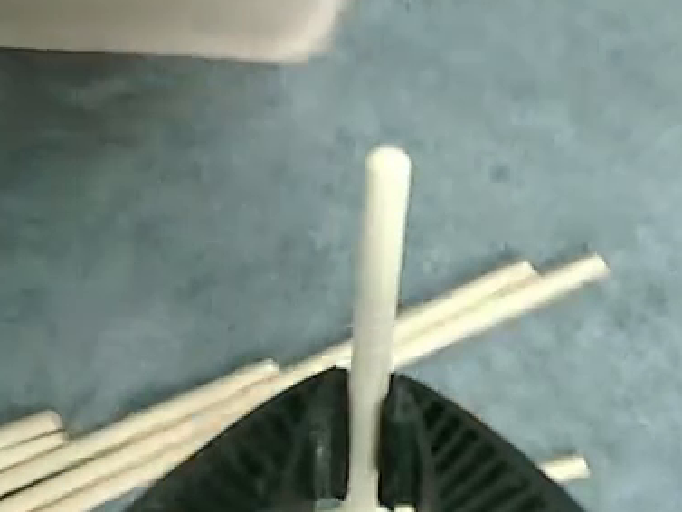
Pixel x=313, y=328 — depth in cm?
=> Roughly 22.7 centimetres
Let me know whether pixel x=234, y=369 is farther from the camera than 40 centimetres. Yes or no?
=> No
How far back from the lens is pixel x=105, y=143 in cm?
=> Roughly 23.1 centimetres
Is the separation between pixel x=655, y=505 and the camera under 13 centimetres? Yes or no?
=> No
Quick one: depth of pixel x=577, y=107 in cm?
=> Roughly 22.7 centimetres
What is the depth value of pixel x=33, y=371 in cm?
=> Roughly 23.0 centimetres
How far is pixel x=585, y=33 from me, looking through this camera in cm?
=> Roughly 22.8 centimetres
